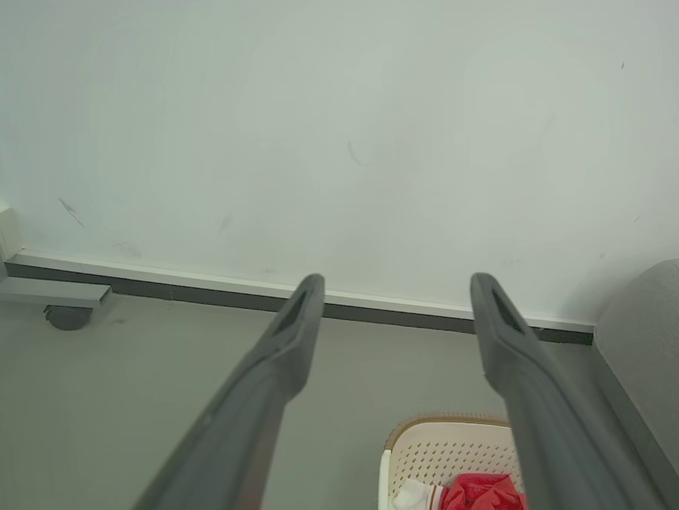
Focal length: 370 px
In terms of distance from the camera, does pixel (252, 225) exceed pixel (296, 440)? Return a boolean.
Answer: true
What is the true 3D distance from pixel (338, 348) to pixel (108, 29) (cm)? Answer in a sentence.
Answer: They're about 63.2 centimeters apart.
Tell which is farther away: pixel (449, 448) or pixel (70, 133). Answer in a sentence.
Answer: That's pixel (70, 133).
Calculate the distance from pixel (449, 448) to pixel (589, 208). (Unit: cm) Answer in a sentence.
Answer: It comes to 53.2 centimeters.
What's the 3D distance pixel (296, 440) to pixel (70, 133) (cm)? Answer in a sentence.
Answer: That's roughly 60.5 centimeters.
